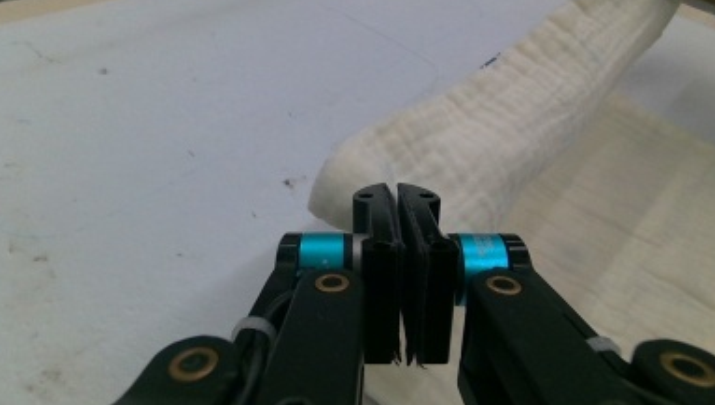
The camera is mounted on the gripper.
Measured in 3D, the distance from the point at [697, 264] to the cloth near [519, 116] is 13.6 centimetres.
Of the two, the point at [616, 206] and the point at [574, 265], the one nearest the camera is the point at [574, 265].
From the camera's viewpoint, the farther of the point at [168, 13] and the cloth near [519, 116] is the point at [168, 13].
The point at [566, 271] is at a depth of 20.5 centimetres.
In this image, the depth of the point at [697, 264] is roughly 22.0 centimetres.
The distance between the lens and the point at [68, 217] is 18.8 centimetres.
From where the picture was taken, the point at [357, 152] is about 16.0 centimetres away.
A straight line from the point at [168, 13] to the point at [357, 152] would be 25.6 centimetres long.
